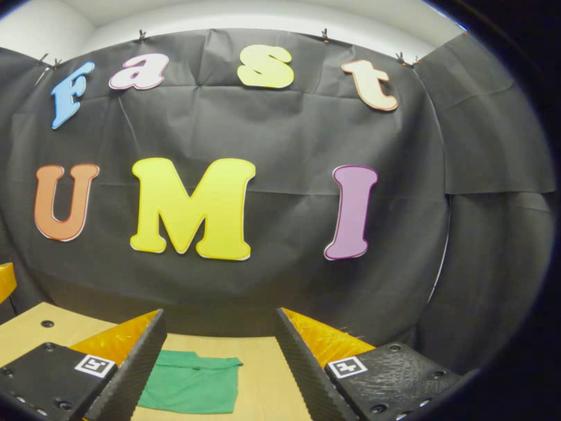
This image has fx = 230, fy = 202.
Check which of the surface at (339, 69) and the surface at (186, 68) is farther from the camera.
the surface at (339, 69)
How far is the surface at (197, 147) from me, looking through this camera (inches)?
23.2 inches
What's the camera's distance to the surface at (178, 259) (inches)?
21.8 inches
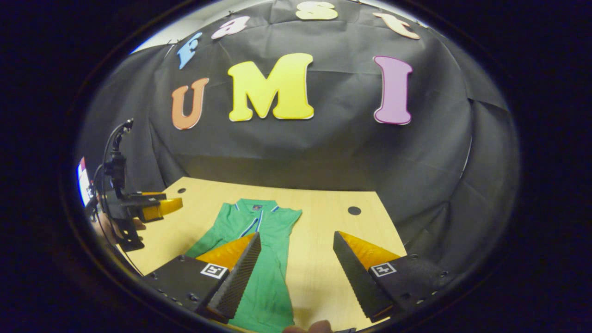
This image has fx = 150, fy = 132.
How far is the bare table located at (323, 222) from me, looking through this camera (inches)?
18.6 inches
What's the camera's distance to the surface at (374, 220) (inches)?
18.1 inches
